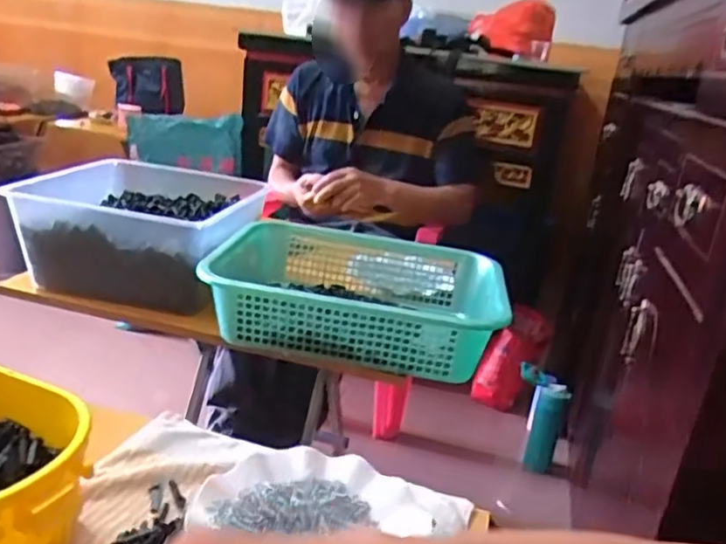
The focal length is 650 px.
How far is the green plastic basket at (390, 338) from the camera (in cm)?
91.7
